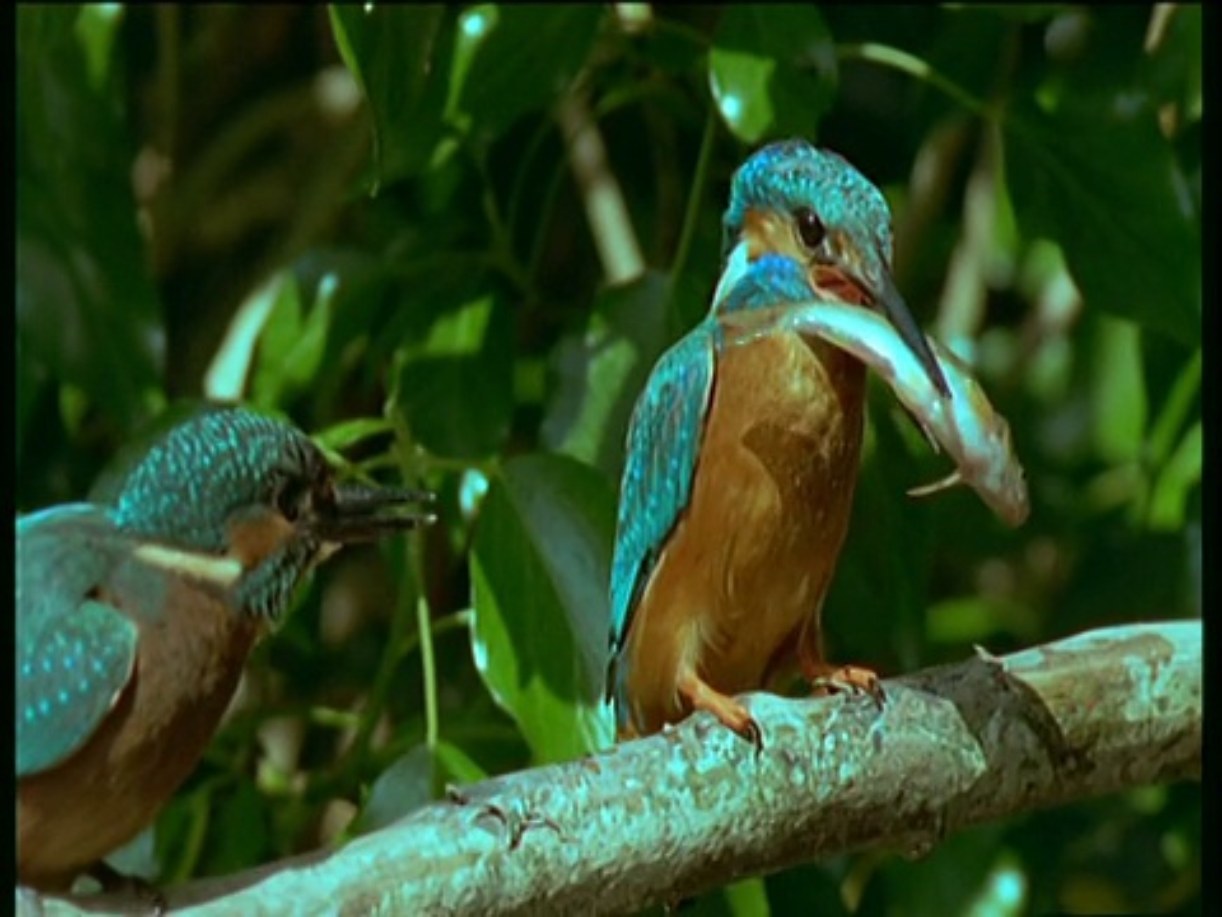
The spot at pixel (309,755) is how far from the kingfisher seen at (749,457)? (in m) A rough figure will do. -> Around 0.28 m.
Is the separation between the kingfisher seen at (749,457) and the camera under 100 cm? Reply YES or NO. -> YES.
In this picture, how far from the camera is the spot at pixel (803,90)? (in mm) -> I'd say 982 mm.
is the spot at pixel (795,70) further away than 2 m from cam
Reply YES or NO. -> NO.
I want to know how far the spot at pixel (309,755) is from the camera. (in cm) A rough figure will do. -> Around 105 cm.
